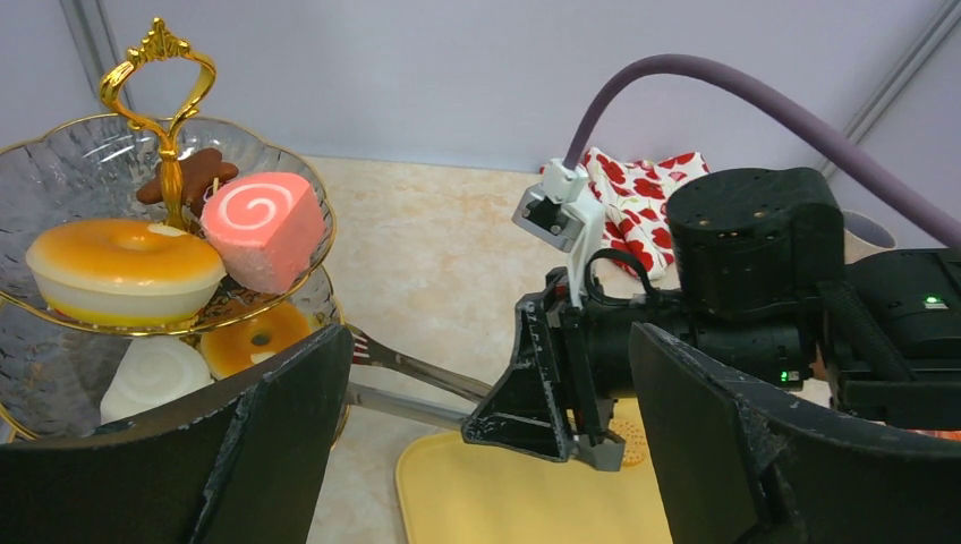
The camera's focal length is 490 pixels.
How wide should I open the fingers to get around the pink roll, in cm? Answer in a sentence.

The physical width of the pink roll comes out to 5.5 centimetres.

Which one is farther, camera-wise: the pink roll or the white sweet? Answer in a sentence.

Between the white sweet and the pink roll, the one that lies farther from the camera is the white sweet.

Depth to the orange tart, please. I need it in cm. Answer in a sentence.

The camera is separated from the orange tart by 19.4 centimetres.

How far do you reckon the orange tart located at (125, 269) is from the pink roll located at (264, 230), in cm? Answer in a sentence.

The segment joining the orange tart and the pink roll has a length of 5.7 centimetres.

